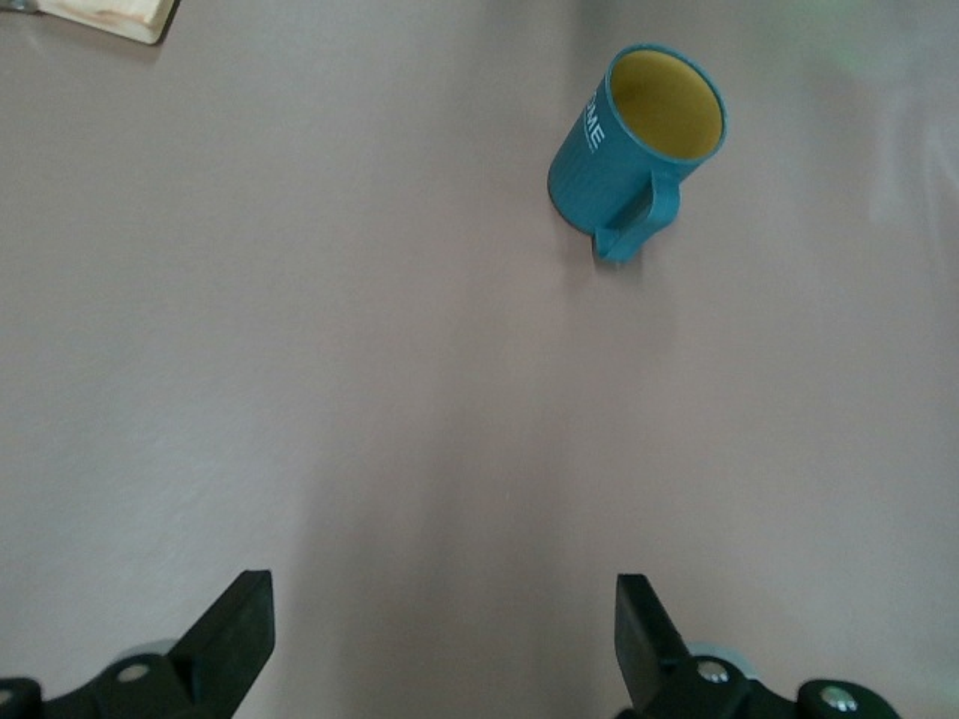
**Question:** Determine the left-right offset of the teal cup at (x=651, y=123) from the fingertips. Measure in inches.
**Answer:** right by 4.7

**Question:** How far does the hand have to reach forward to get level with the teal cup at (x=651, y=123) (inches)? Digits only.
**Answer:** 9.3

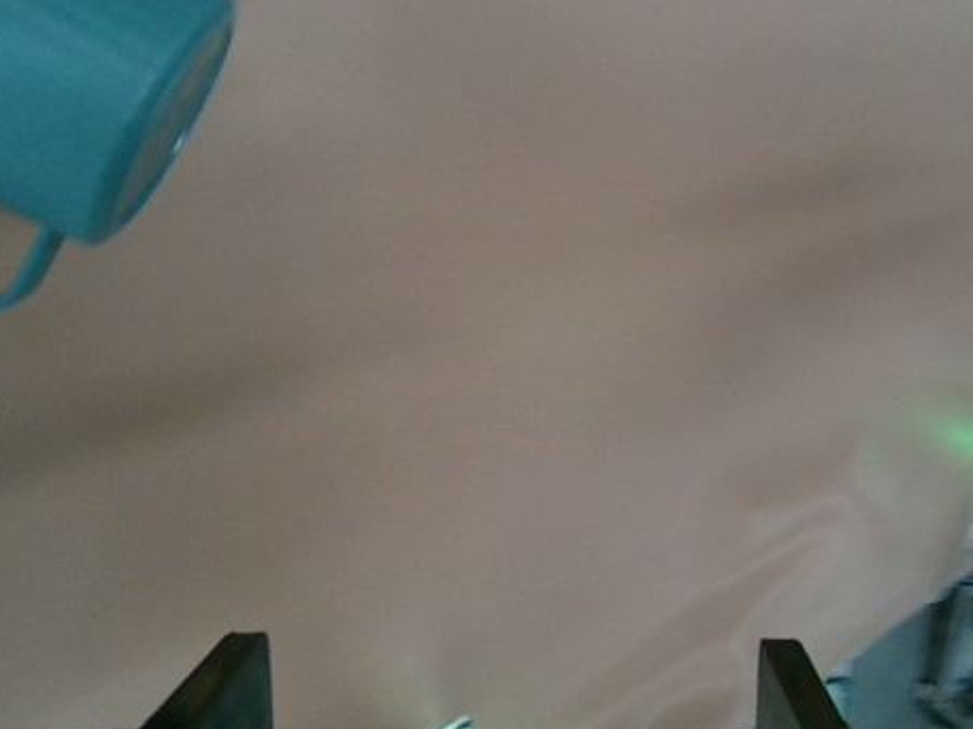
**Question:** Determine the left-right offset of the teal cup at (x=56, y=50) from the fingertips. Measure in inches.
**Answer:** left by 4.0

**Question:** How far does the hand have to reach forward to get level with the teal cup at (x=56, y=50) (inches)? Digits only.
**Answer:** 1.0

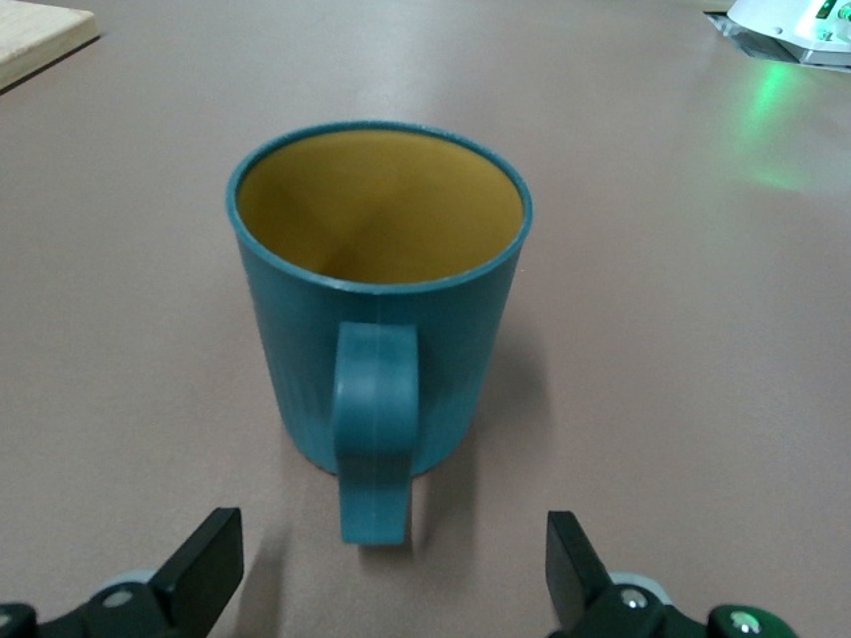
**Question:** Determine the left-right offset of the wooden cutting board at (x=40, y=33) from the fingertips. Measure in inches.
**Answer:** left by 10.8

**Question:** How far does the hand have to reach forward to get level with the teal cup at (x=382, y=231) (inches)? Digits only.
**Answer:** 1.1

